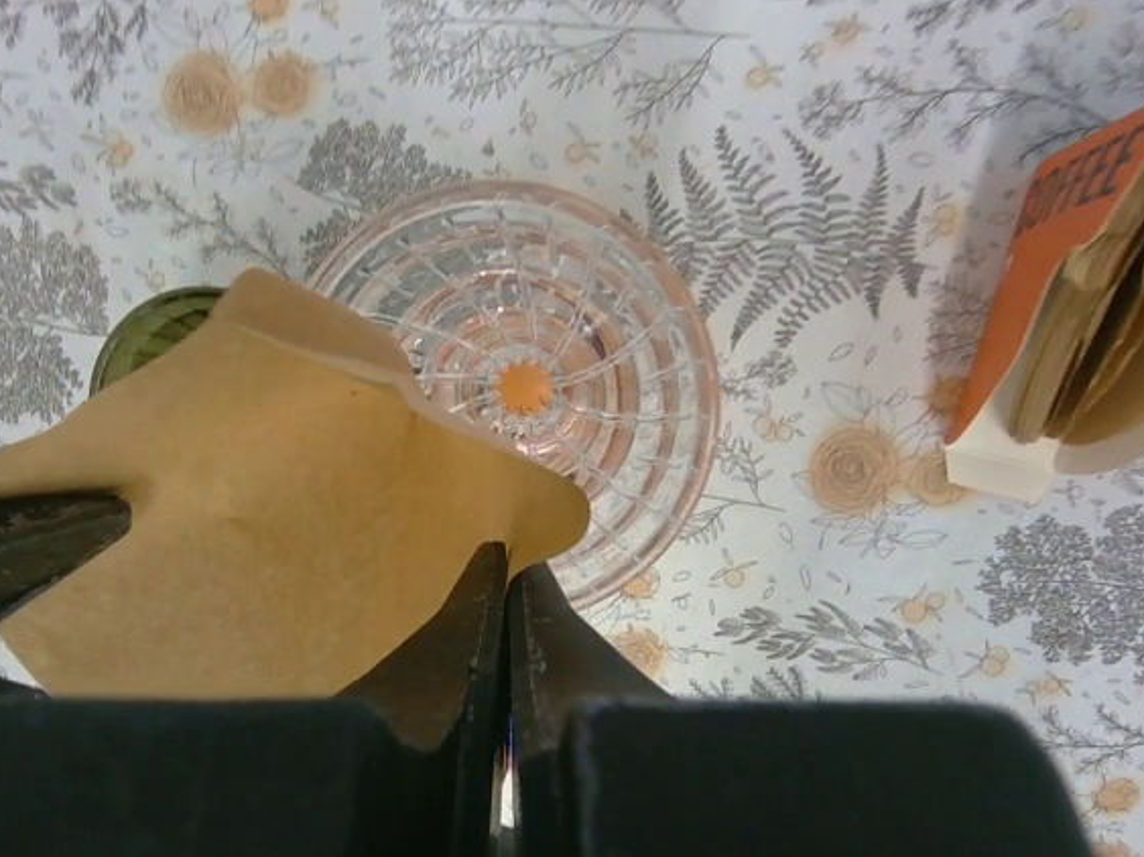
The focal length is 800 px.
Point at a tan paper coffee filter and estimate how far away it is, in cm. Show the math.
Pixel: (313, 508)
Edges: (26, 665), (423, 399)
Span in the image = √((423 − 26)² + (665 − 399)²) = 478 px
Real span ≈ 9.3 cm
Distance from the camera = focal length × real span ÷ span in the image = 800 × 9.3 ÷ 478 = 15.6 cm
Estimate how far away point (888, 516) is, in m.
0.385
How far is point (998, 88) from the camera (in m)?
0.351
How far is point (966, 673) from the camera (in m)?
0.393
